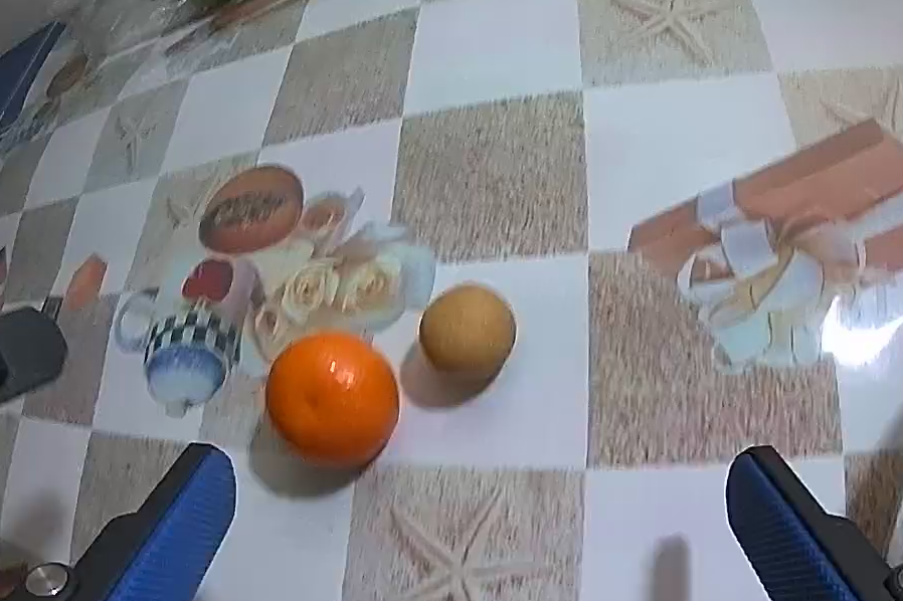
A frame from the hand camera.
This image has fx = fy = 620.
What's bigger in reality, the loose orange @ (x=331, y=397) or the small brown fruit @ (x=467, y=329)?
the loose orange
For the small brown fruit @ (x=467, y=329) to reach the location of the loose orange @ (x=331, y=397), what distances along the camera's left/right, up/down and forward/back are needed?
left: 0.034 m, down: 0.017 m, back: 0.005 m
